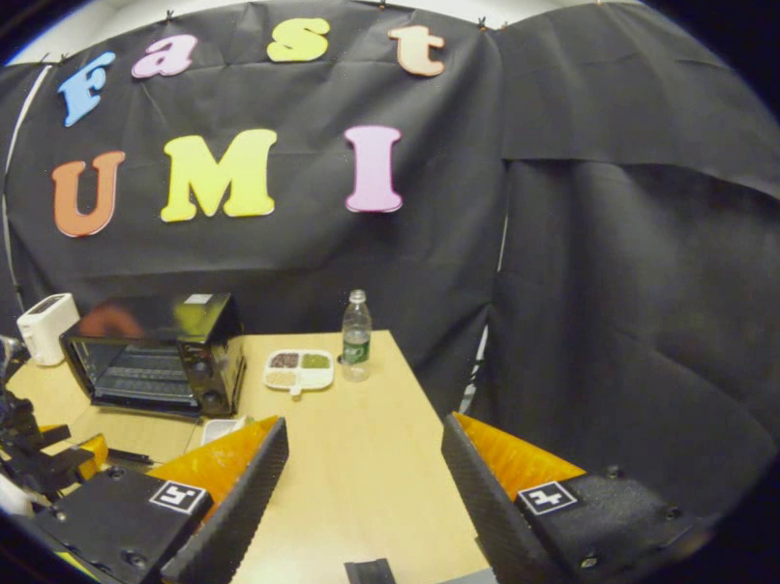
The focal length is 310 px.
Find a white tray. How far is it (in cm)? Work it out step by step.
Location: (312, 378)
Endpoints: (263, 373), (333, 373)
Apparent size = 333 - 263 = 70 px
Physical size: about 16.1 cm
Distance from the camera = focal length * physical size / apparent size = 310 * 16.1 / 70 = 71.3 cm
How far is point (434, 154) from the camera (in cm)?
83.7
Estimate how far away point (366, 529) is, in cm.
30.6
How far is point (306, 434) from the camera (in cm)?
50.0
